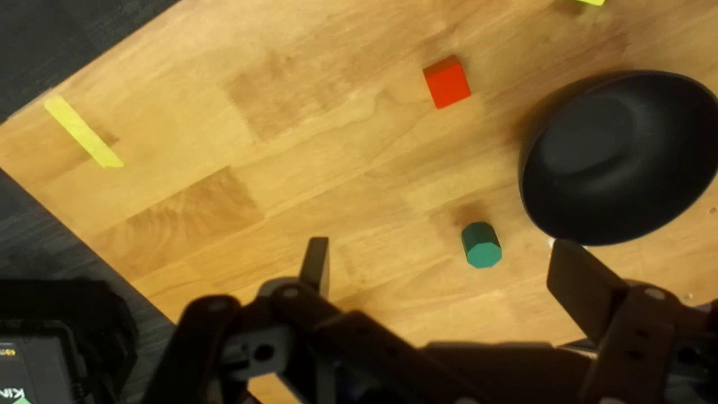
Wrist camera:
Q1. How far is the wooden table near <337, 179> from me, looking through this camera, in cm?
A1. 45.3 centimetres

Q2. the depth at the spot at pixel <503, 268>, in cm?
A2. 51.3 centimetres

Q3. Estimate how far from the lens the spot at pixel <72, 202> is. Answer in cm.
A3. 48.3 centimetres

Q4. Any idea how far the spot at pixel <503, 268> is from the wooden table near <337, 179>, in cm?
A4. 23.8 centimetres

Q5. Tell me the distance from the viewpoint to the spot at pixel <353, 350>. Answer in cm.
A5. 8.6 centimetres

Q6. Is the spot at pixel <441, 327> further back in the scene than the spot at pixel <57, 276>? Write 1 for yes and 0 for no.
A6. 0

